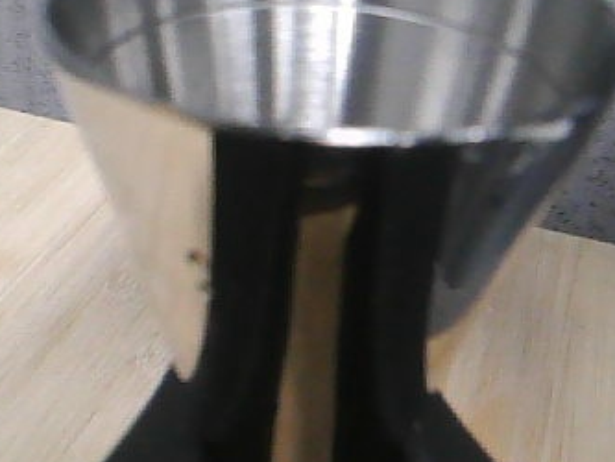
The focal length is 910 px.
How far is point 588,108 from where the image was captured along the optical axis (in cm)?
9.7

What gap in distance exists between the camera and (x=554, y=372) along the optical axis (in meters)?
0.230

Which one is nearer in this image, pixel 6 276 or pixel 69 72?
pixel 69 72

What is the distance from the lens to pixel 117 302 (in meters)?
0.242

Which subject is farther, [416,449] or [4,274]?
[4,274]

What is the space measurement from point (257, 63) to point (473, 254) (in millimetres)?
56

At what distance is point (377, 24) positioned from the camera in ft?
0.400

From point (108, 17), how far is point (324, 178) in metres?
0.052

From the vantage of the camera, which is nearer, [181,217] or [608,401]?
[181,217]

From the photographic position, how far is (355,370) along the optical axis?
78 mm

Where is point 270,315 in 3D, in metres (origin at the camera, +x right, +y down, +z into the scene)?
(-0.003, 0.007, 0.074)

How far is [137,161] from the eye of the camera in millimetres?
74

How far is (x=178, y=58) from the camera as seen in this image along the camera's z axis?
11.5cm

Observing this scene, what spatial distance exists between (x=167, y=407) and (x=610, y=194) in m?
0.275

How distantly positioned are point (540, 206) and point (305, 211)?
0.025 m

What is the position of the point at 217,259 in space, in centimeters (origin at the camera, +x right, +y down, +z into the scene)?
(-0.7, 0.2, 7.3)

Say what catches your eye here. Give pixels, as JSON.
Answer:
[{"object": "steel jigger", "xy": [335, 117]}]

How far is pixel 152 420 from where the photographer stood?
87 mm
